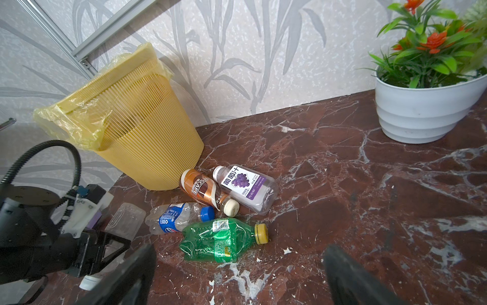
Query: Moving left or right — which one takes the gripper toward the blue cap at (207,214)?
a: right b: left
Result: b: left
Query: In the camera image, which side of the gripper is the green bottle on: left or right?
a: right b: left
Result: b: left
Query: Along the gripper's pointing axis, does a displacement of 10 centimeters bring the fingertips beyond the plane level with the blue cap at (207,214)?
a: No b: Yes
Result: a: No
